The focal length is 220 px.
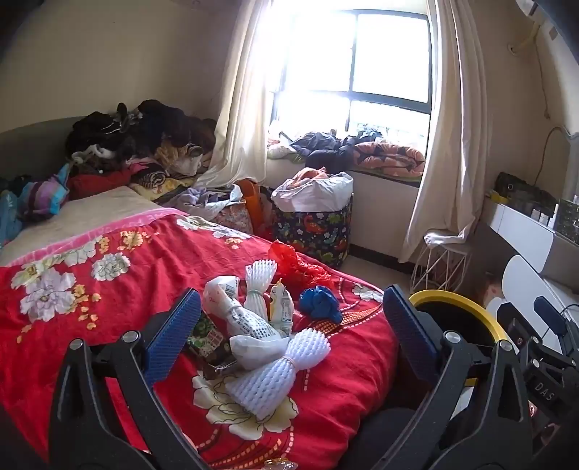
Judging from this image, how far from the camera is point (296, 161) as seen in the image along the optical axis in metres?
1.740

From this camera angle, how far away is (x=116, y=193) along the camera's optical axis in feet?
3.408

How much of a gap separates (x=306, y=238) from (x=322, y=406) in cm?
114.3

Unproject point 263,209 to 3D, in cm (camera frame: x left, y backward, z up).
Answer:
(21.2, -184.7, 17.2)

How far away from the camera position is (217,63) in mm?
1807

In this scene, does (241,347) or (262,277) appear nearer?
(241,347)

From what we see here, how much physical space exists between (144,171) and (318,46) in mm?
2302

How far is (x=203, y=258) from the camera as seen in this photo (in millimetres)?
473

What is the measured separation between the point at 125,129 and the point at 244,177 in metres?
1.072

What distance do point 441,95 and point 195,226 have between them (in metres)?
1.461

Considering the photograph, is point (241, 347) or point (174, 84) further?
point (174, 84)

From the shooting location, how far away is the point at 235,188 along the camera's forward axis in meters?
1.560

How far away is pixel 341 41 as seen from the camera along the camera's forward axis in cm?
179.5

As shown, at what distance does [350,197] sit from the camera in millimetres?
1337

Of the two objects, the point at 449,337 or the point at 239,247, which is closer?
the point at 449,337

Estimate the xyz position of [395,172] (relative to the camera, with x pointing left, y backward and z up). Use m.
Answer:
(-0.726, -1.366, 0.390)

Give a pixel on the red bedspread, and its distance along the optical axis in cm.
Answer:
[108,289], 31.3 cm

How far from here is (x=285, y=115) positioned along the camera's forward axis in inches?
94.16

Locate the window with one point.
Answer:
(362,65)
